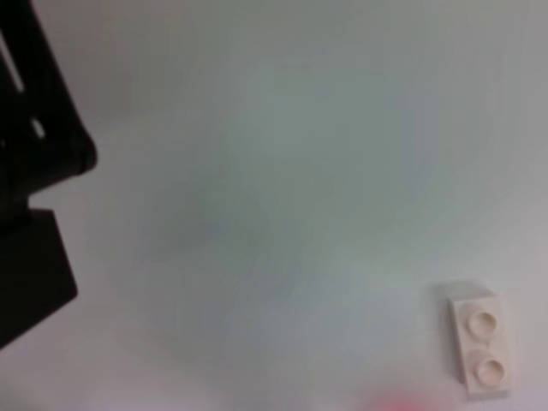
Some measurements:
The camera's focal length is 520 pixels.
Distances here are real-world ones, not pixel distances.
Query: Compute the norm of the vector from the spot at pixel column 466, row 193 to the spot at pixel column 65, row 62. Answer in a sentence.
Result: Taking depth into account, the spot at pixel column 466, row 193 and the spot at pixel column 65, row 62 are 6.4 inches apart.
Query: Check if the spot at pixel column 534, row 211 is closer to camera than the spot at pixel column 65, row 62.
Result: Yes.
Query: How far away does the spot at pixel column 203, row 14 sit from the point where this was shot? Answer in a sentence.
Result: Measured from the camera, the spot at pixel column 203, row 14 is 7.9 inches away.
